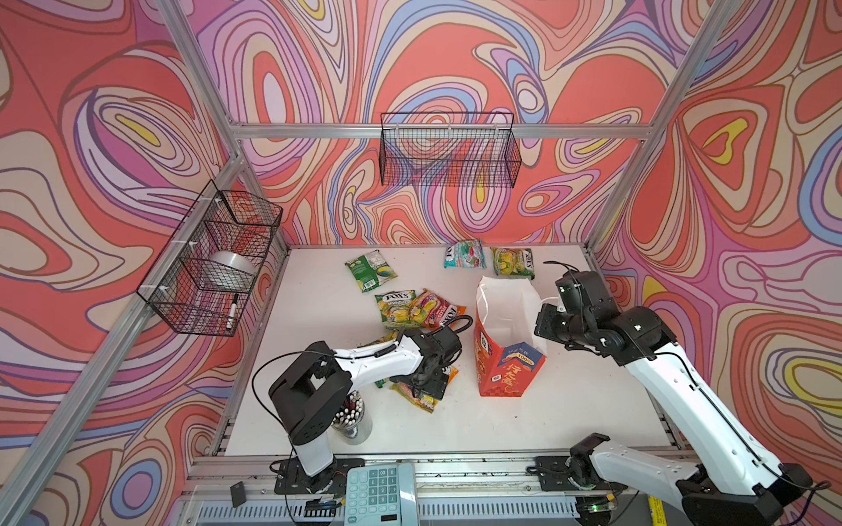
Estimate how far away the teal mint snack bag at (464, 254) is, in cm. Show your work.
Physical span ≈ 15.4 cm
Opposite edges: (444, 254), (485, 254)
Span in pixels = 485 - 444 = 41 px
Focal length ≈ 320 px
Distance = focal length × physical span / span in pixels = 320 × 15.4 / 41 = 120.2 cm
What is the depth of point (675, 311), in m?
0.86
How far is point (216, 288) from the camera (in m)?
0.76
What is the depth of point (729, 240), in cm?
70.4
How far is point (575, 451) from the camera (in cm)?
67.8
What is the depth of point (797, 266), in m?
0.57
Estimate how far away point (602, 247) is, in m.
1.22
